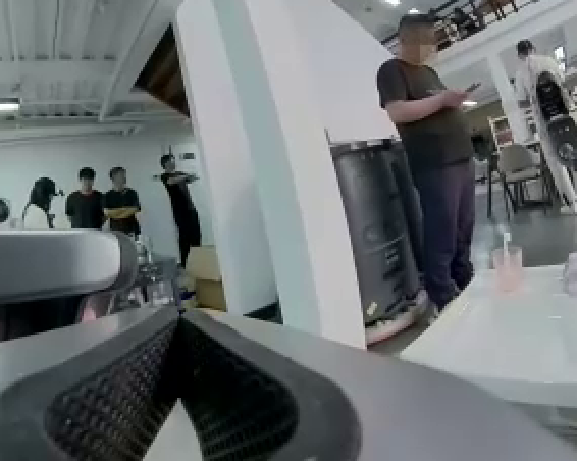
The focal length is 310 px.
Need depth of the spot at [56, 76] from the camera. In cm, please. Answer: Approx. 210.0 centimetres
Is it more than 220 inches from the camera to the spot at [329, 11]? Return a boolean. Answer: False
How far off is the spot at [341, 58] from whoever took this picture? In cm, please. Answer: Approx. 274.6 centimetres
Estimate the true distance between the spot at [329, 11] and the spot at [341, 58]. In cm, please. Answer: Approx. 66.0 centimetres
